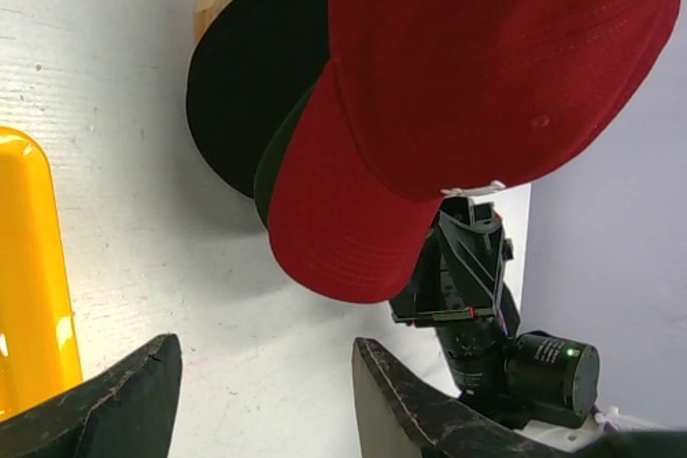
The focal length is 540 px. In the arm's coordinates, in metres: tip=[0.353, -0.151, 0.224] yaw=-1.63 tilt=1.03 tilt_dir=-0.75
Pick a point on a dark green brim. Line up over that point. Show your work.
Dark green brim: pixel (274, 152)
Going straight down, the gripper lands at: (48, 290)
Error right in the image ~ 0.103 m
Error up in the image ~ 0.065 m
Image right, in the arm's axes = (cos(yaw), sin(yaw)) = (cos(-1.63), sin(-1.63)) = (-0.059, -0.998)
Image up, in the arm's axes = (-sin(yaw), cos(yaw)) = (0.998, -0.059)
Move = error right * image right + error up * image up = 0.103 * (-0.059, -0.998) + 0.065 * (0.998, -0.059) = (0.059, -0.107) m
Target = tip + move = (0.353, -0.151) + (0.059, -0.107) = (0.412, -0.258) m
Length of the move = sqrt(0.059**2 + (-0.107)**2) = 0.122 m
Lined up already (within 0.02 m)? 0.122 >= 0.02, so no
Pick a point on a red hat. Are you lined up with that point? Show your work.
Red hat: pixel (479, 70)
Going straight down, the gripper lands at: (48, 290)
Error right in the image ~ 0.119 m
Error up in the image ~ 0.092 m
Image right, in the arm's axes = (cos(yaw), sin(yaw)) = (cos(-1.63), sin(-1.63)) = (-0.059, -0.998)
Image up, in the arm's axes = (-sin(yaw), cos(yaw)) = (0.998, -0.059)
Move = error right * image right + error up * image up = 0.119 * (-0.059, -0.998) + 0.092 * (0.998, -0.059) = (0.085, -0.124) m
Target = tip + move = (0.353, -0.151) + (0.085, -0.124) = (0.438, -0.275) m
Length of the move = sqrt(0.085**2 + (-0.124)**2) = 0.150 m
Lined up (within 0.02 m)? 0.150 >= 0.02, so no
